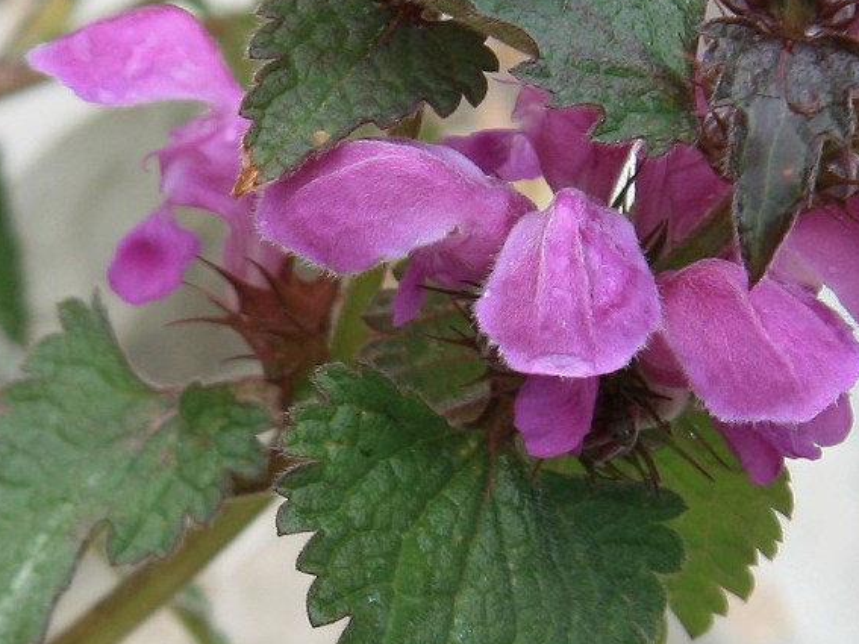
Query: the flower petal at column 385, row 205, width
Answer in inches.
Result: 0.3
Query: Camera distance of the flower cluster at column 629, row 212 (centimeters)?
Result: 16.3
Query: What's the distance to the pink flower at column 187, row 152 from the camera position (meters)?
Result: 0.171
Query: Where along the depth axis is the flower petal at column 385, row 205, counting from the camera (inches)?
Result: 6.0
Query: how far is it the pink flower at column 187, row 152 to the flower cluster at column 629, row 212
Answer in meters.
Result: 0.028
